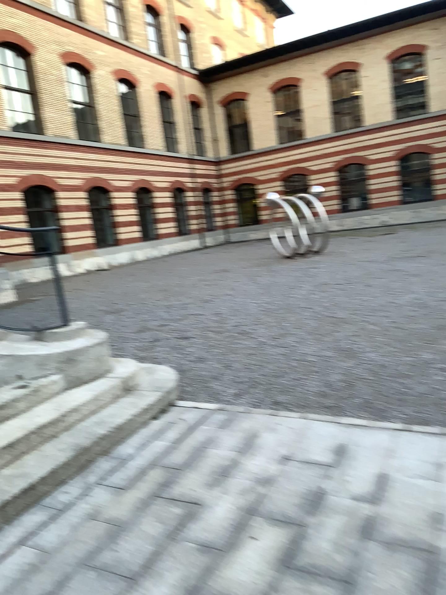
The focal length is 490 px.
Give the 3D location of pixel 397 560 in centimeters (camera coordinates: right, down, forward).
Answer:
(76, 117, 215)

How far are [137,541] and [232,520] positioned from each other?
0.49 m

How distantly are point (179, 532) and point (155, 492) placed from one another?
43 cm

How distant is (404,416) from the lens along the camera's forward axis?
3584 mm

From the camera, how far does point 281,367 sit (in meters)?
4.88

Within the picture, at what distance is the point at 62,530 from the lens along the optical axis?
260cm

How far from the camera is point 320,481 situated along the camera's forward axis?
2807 millimetres

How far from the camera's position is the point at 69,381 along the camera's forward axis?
3.97 metres

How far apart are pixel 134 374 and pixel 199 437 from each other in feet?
3.42

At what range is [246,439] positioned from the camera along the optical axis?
342cm

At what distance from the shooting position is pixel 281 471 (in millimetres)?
2957

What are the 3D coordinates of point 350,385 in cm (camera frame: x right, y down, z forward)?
(112, 82, 427)

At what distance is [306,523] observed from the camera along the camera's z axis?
245 centimetres

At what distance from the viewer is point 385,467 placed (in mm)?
2887

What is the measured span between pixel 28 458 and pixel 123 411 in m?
0.81

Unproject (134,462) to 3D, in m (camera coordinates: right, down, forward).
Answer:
(-0.57, 1.13, 3.24)
